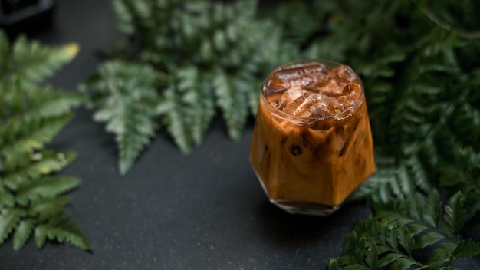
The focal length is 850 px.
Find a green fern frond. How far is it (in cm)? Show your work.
Pixel: (125, 105)
Edge pixels: (117, 60), (131, 165)
Size in the image = √((131 − 117)² + (165 − 60)²) = 106 px
Real size ≈ 8.6 cm
Depth = focal length × real size ÷ size in the image = 850 × 8.6 ÷ 106 = 69.0 cm
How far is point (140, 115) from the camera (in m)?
0.684
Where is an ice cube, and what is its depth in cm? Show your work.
Pixel: (297, 76)
Edge pixels: (267, 83), (326, 70)
Size in the image = √((326 − 267)² + (83 − 70)²) = 60 px
Real size ≈ 4.3 cm
Depth = focal length × real size ÷ size in the image = 850 × 4.3 ÷ 60 = 60.9 cm
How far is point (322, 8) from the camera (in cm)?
75.9
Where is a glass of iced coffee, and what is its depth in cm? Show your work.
Pixel: (311, 136)
Edge pixels: (308, 213), (314, 60)
Size in the image = √((314 − 308)² + (213 − 60)²) = 153 px
Real size ≈ 10.5 cm
Depth = focal length × real size ÷ size in the image = 850 × 10.5 ÷ 153 = 58.3 cm
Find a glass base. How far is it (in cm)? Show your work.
Pixel: (304, 207)
Edge pixels: (270, 202), (337, 209)
Size in the image = √((337 − 270)² + (209 − 202)²) = 67 px
Real size ≈ 4.9 cm
Depth = focal length × real size ÷ size in the image = 850 × 4.9 ÷ 67 = 62.2 cm
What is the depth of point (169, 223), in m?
0.629
